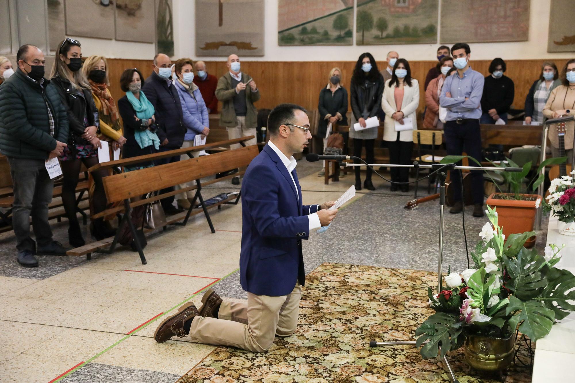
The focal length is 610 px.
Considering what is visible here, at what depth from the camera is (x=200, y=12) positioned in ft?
40.4

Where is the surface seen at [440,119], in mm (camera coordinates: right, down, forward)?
(1794, -849, 7188)

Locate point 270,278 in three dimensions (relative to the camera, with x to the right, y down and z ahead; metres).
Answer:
(-0.08, 0.43, 3.05)

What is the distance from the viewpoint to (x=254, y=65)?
40.6ft

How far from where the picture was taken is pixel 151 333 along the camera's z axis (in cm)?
342

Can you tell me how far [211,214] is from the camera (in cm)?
667

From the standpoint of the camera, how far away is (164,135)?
20.5 feet

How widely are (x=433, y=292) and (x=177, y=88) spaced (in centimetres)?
408

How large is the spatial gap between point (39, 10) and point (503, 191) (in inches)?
260

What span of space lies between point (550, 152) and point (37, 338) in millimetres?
6304

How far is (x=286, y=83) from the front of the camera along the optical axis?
12.3 m

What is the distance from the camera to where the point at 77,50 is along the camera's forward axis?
5.01 metres

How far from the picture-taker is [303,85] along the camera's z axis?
12.2 metres

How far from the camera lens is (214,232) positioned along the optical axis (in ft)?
19.1

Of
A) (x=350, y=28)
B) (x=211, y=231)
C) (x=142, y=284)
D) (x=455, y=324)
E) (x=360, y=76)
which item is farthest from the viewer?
(x=350, y=28)

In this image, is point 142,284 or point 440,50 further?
point 440,50

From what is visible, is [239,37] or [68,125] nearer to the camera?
[68,125]

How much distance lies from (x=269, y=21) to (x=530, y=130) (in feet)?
20.7

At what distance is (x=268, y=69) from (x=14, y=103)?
26.7ft

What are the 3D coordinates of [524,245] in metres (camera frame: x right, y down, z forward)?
(1.99, 0.45, 5.14)

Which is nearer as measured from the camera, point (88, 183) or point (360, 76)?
point (88, 183)

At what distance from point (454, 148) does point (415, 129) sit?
162 centimetres

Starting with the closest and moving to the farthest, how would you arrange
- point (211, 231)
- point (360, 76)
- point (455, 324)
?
point (455, 324) → point (211, 231) → point (360, 76)
